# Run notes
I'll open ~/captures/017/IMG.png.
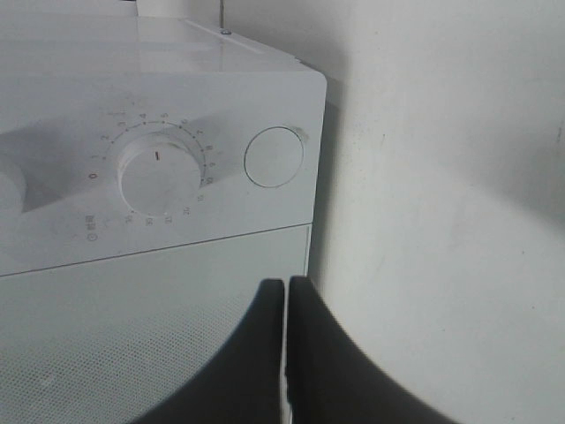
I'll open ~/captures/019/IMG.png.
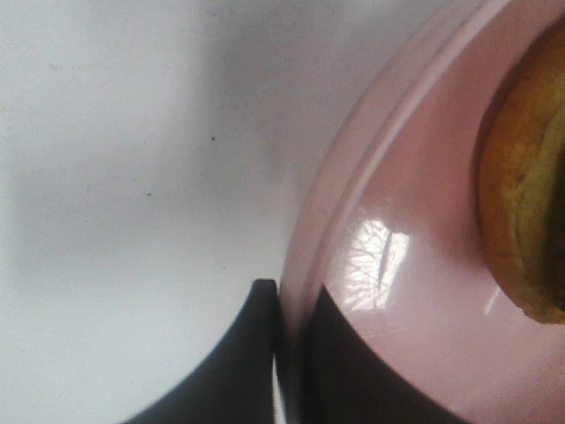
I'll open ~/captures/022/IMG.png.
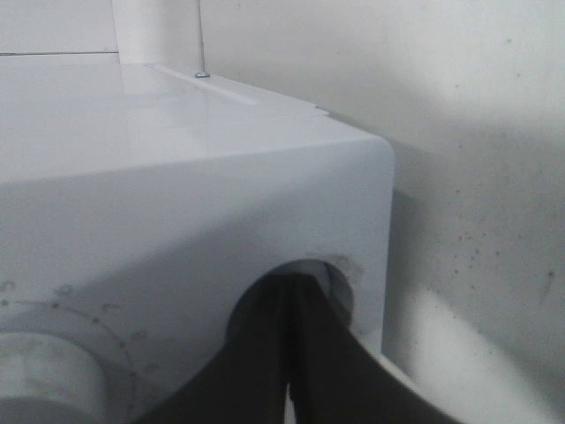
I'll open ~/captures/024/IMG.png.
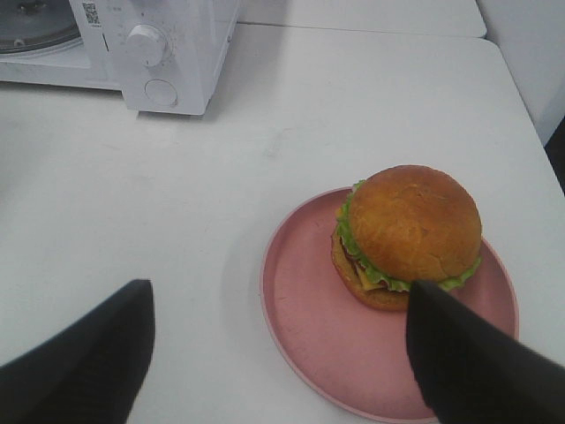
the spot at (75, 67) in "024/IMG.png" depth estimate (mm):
493
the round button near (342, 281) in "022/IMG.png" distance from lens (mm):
112
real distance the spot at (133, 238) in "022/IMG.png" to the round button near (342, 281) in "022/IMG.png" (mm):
53
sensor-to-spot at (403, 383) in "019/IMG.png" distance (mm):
72
